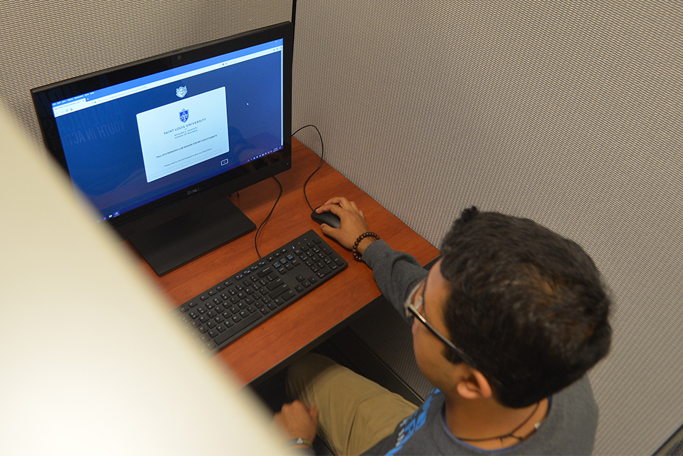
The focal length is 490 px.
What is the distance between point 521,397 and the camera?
644 millimetres

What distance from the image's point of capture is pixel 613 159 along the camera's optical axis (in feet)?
2.77

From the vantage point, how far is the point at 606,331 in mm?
631

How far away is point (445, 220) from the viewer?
1.18 meters

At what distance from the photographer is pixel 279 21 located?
1236mm

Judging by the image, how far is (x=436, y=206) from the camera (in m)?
1.18

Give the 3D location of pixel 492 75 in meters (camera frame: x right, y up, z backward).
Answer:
(0.29, 0.29, -0.94)

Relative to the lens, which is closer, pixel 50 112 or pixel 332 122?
pixel 50 112

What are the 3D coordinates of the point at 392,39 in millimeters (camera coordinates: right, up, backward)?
(110, 407, -1070)

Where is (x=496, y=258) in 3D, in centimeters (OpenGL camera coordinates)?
(20, -4, -65)

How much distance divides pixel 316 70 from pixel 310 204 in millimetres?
350

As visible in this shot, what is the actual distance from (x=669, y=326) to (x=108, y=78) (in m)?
1.08

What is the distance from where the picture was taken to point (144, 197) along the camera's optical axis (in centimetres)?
101

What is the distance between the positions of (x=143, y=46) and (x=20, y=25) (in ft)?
0.75

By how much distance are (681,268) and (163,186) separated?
3.21 feet

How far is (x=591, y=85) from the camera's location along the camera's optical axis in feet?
2.67

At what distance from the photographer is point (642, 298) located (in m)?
0.92

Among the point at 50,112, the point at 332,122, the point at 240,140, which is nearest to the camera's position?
the point at 50,112

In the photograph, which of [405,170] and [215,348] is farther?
[405,170]

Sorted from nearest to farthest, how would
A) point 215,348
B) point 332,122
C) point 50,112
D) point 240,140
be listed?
1. point 50,112
2. point 215,348
3. point 240,140
4. point 332,122

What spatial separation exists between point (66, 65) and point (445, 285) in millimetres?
801

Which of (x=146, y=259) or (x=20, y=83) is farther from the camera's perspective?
(x=146, y=259)

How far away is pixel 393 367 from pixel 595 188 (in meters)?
0.89
